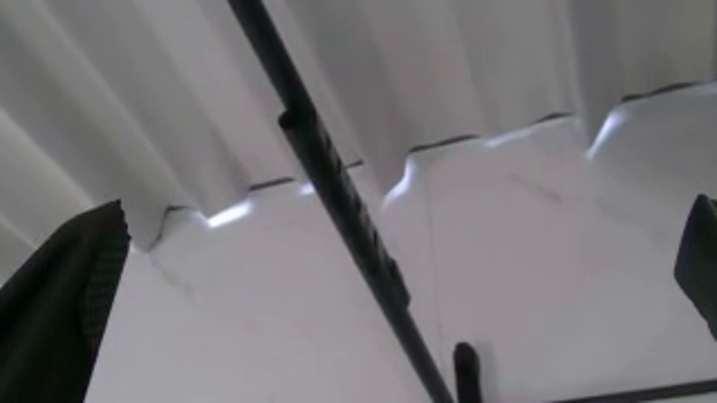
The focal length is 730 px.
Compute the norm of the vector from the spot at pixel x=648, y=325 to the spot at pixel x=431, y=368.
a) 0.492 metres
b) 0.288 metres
a)
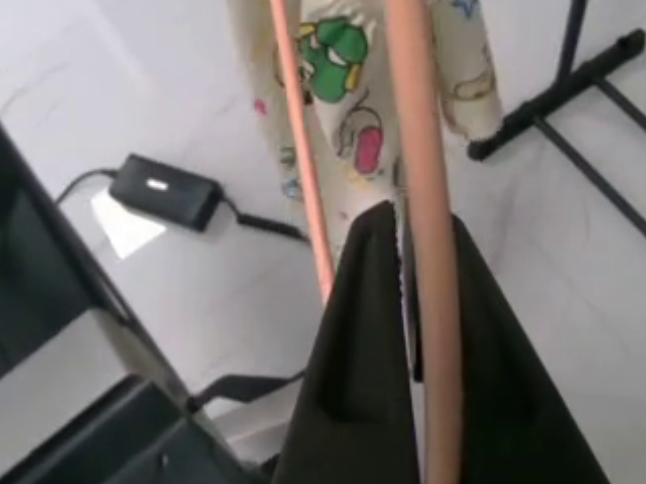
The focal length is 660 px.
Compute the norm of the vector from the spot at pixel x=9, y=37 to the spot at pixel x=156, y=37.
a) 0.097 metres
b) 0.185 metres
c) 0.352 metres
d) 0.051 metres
c)
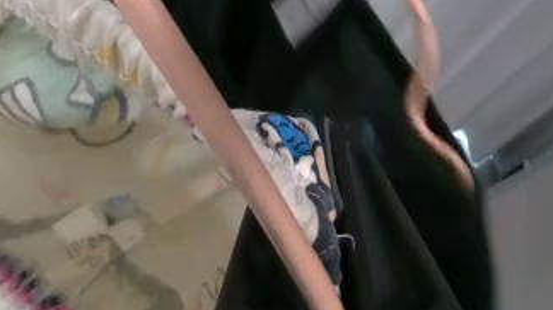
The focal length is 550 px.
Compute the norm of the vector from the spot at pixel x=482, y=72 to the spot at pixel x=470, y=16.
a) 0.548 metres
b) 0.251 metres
b)
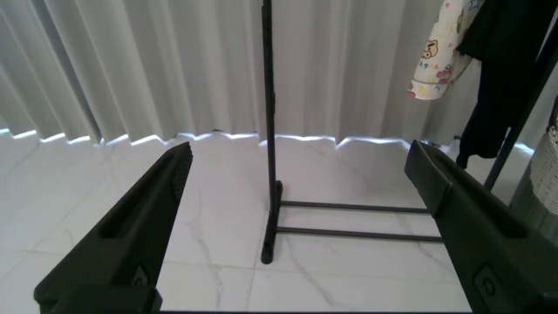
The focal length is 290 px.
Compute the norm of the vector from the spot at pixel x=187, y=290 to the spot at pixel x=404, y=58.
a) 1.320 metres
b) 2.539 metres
a)
